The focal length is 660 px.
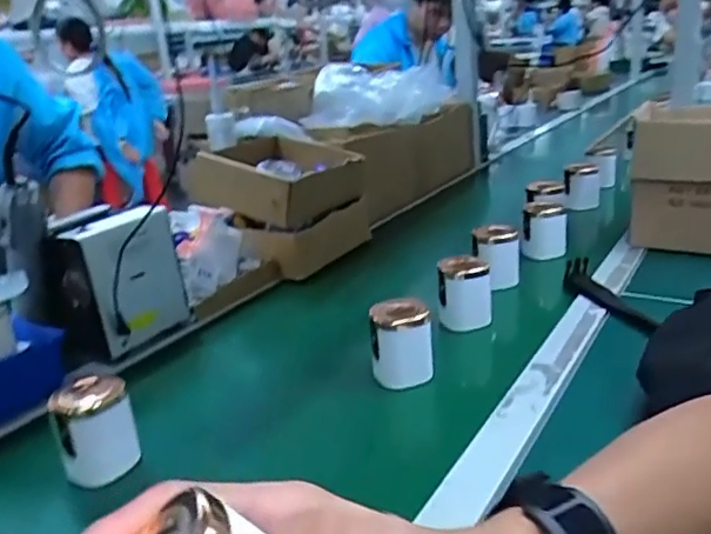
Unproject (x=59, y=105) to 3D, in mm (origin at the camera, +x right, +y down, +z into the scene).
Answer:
(-552, -301, 1220)

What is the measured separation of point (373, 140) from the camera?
1222 mm

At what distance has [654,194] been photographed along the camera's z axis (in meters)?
0.891

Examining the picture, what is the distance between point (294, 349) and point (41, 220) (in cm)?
35.4

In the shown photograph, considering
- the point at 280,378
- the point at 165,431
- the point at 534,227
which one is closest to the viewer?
the point at 165,431

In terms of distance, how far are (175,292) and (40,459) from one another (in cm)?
25.5

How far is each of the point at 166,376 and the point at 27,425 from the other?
183mm

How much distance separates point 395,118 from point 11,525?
89.3cm

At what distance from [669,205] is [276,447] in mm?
614

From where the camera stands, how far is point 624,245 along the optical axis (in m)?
0.935

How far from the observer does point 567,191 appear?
111.8 cm

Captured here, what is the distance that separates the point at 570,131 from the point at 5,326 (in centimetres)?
201.5

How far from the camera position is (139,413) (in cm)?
72.6

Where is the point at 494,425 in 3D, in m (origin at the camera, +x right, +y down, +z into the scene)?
(0.118, 0.135, 0.564)

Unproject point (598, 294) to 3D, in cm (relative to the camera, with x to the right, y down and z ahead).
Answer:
(29.3, 3.3, 79.9)

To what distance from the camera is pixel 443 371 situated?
80.7 centimetres

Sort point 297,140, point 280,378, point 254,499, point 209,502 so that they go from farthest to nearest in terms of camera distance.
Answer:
1. point 297,140
2. point 280,378
3. point 254,499
4. point 209,502

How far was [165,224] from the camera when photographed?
2.511 feet

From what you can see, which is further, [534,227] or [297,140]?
[297,140]

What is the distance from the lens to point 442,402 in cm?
82.1

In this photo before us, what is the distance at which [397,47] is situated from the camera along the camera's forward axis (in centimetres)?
229.0

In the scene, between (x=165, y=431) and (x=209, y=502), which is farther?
(x=165, y=431)

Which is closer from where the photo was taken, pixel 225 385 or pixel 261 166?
pixel 225 385
